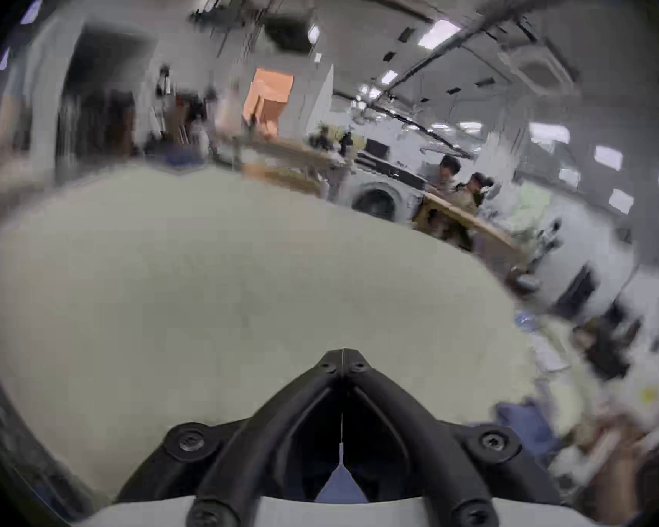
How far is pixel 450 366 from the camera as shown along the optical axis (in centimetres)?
37.8

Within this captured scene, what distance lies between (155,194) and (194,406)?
613 millimetres

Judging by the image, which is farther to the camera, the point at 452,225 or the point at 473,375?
the point at 452,225

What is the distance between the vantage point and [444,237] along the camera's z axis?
2.40 metres

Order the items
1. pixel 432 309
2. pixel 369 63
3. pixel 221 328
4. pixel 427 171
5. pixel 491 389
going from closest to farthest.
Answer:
1. pixel 221 328
2. pixel 491 389
3. pixel 432 309
4. pixel 427 171
5. pixel 369 63

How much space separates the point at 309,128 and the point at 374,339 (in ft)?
22.03

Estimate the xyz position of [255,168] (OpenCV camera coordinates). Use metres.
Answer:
(-0.669, -0.848, 1.769)

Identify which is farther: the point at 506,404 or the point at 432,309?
the point at 432,309

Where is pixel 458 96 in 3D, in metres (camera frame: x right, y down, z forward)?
(5.467, -7.179, 6.410)

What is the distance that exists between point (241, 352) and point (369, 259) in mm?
464

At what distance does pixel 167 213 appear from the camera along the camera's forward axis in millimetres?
449

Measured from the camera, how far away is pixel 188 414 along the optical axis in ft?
0.56

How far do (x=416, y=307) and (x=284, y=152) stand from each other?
137.5 centimetres

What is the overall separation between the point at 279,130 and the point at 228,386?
6.52 m

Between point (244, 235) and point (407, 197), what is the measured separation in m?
1.34

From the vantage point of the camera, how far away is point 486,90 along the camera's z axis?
486.8 centimetres

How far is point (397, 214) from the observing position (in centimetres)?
158.9

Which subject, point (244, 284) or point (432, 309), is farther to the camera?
point (432, 309)

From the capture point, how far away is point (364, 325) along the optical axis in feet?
1.31

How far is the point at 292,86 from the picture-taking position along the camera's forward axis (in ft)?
15.24

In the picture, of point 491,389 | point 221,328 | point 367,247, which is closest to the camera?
point 221,328

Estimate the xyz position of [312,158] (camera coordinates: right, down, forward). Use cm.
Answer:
(-13.0, -75.0, 143.7)

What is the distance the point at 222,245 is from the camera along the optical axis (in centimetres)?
43.9
